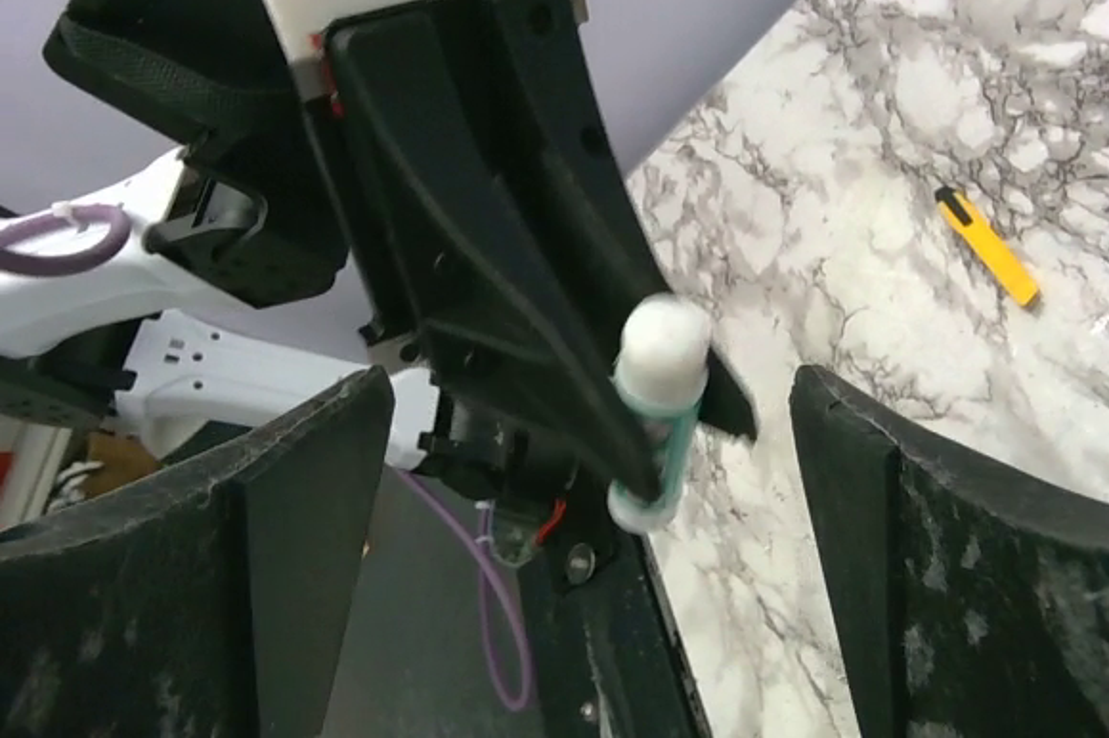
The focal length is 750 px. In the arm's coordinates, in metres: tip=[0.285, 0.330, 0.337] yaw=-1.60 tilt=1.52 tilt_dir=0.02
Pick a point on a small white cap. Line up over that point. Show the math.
Small white cap: pixel (670, 331)
Where the gripper would land: (641, 408)
Offset right in the image ≈ 0.015 m
Offset up in the image ≈ 0.009 m
Image right, in the arm's axes = (cos(yaw), sin(yaw)) = (cos(-1.60), sin(-1.60)) = (-0.029, -1.000)
Image up, in the arm's axes = (-sin(yaw), cos(yaw)) = (1.000, -0.029)
Move = offset right × image right + offset up × image up = 0.015 × (-0.029, -1.000) + 0.009 × (1.000, -0.029) = (0.009, -0.015) m
New position = tip + move = (0.285, 0.330) + (0.009, -0.015) = (0.294, 0.315) m
Length of the move = √(0.009² + (-0.015)²) = 0.017 m
Lined up before the move (within 0.02 m)? 0.017 < 0.02, so yes
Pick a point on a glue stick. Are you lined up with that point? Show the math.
Glue stick: pixel (660, 373)
Where the gripper would land: (641, 408)
Offset right in the image ≈ 0.010 m
Offset up in the image ≈ 0.003 m
Image right, in the arm's axes = (cos(yaw), sin(yaw)) = (cos(-1.60), sin(-1.60)) = (-0.029, -1.000)
Image up, in the arm's axes = (-sin(yaw), cos(yaw)) = (1.000, -0.029)
Move = offset right × image right + offset up × image up = 0.010 × (-0.029, -1.000) + 0.003 × (1.000, -0.029) = (0.003, -0.010) m
New position = tip + move = (0.285, 0.330) + (0.003, -0.010) = (0.288, 0.320) m
Length of the move = √(0.003² + (-0.010)²) = 0.010 m
Lined up (within 0.02 m)? 0.010 < 0.02, so yes
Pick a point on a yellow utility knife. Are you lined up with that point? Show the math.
Yellow utility knife: pixel (958, 211)
Where the gripper would land: (641, 408)
Offset right in the image ≈ 0.012 m
Offset up in the image ≈ 0.237 m
Image right, in the arm's axes = (cos(yaw), sin(yaw)) = (cos(-1.60), sin(-1.60)) = (-0.029, -1.000)
Image up, in the arm's axes = (-sin(yaw), cos(yaw)) = (1.000, -0.029)
Move = offset right × image right + offset up × image up = 0.012 × (-0.029, -1.000) + 0.237 × (1.000, -0.029) = (0.237, -0.019) m
New position = tip + move = (0.285, 0.330) + (0.237, -0.019) = (0.522, 0.311) m
Length of the move = √(0.237² + (-0.019)²) = 0.238 m
Lined up (within 0.02 m)? 0.238 ≥ 0.02, so no
